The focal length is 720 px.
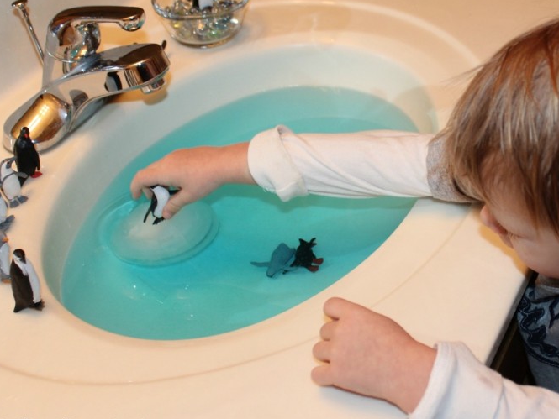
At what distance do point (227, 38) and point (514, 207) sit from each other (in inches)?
19.2

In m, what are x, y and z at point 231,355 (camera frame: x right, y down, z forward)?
(-0.04, 0.11, 0.56)

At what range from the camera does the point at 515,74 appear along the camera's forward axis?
1.64ft

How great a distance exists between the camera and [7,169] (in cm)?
72

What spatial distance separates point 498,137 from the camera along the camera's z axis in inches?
20.0

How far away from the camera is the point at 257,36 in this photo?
0.90 meters

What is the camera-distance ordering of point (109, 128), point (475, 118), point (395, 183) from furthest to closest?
point (109, 128), point (395, 183), point (475, 118)

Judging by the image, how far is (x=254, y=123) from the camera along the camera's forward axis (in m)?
0.91

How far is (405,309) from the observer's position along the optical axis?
56 cm

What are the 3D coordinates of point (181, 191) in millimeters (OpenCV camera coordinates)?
(-102, -19, 762)

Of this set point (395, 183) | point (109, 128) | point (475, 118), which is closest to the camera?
point (475, 118)

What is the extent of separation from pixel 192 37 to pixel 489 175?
0.48 meters

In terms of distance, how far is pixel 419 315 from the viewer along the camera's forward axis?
558 mm

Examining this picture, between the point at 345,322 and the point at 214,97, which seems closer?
the point at 345,322

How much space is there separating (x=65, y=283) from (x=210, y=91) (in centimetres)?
30

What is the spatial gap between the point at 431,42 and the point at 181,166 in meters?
0.33

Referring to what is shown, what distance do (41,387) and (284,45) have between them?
51cm

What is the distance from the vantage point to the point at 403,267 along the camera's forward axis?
0.61 metres

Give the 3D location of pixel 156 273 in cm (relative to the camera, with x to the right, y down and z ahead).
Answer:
(-13, 7, 78)

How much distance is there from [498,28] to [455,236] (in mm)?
321

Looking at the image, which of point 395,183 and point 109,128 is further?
point 109,128

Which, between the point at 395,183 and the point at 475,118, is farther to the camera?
the point at 395,183

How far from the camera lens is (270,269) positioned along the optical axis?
76 cm
